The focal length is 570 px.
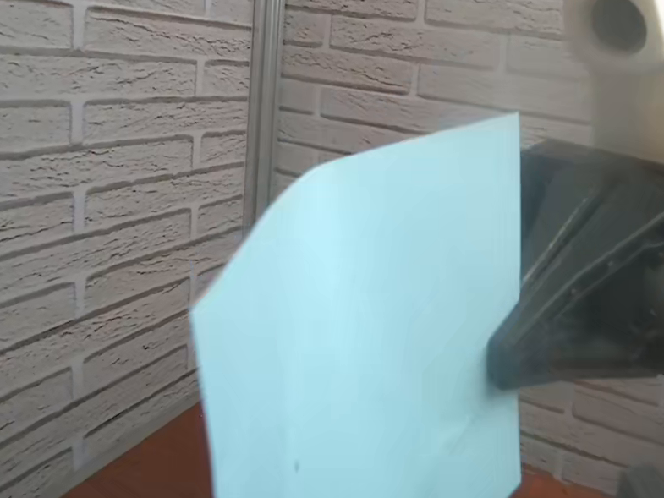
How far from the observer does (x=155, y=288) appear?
31.74 inches

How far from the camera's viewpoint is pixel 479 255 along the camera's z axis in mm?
147

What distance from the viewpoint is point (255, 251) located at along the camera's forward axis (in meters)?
0.093

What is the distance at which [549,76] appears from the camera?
2.111 feet

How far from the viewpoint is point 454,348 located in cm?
14.8

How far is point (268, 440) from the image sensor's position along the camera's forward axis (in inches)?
3.78

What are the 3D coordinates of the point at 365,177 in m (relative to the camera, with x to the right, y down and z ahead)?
(0.007, -0.013, 0.109)

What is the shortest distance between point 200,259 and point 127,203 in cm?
15.5

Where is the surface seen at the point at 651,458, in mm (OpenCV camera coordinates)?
(404, 249, 690)

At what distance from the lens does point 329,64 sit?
2.633 ft

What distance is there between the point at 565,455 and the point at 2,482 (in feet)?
2.078

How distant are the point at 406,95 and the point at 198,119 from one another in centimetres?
27.6

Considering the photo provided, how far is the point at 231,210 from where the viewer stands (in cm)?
88.6

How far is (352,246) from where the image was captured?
0.356 ft

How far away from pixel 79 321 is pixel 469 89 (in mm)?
517

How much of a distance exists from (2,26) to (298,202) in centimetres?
58.3

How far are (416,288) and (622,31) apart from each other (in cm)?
11.6

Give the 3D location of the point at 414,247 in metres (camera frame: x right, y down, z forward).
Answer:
(0.019, 0.000, 0.124)
